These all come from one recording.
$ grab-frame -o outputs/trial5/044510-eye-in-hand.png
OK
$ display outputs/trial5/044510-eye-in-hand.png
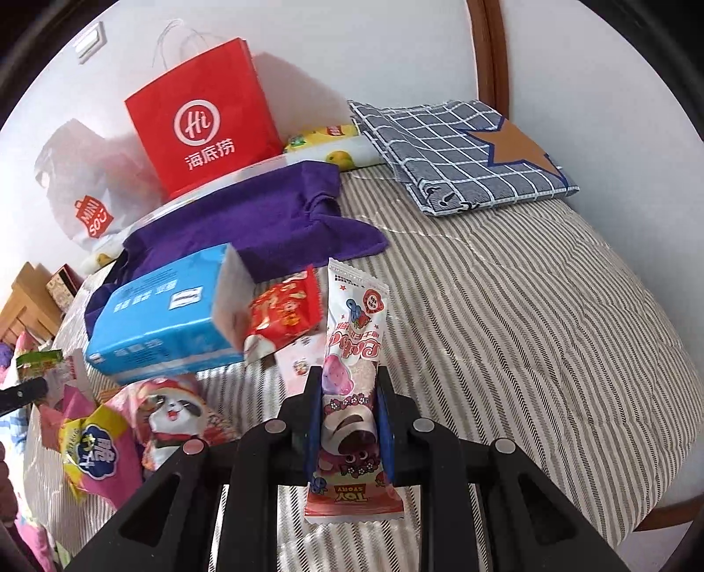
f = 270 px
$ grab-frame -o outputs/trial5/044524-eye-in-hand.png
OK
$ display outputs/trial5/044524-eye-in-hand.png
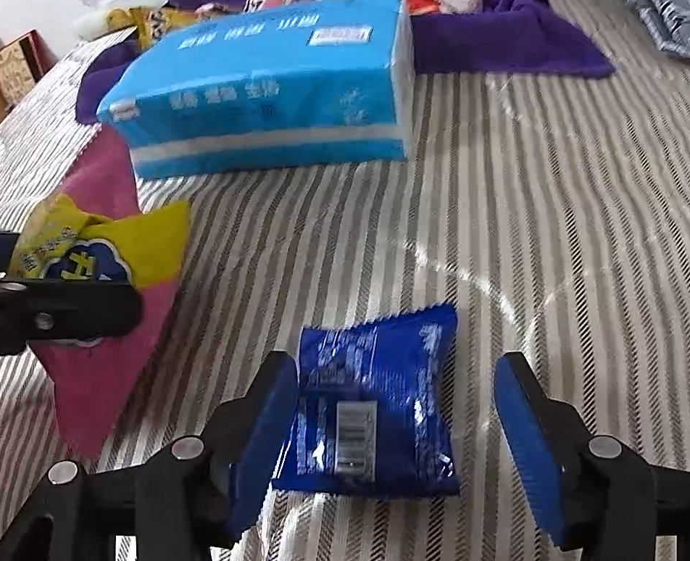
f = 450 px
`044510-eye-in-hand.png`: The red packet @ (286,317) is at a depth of 6 in.
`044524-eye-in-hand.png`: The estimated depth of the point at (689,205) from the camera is 6 in.
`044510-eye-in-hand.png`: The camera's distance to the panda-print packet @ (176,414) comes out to 5 in.
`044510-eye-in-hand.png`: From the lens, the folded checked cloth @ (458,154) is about 12 in away.
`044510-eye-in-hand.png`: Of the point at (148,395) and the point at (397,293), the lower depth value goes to the point at (148,395).
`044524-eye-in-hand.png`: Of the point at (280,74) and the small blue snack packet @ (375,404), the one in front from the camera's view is the small blue snack packet @ (375,404).
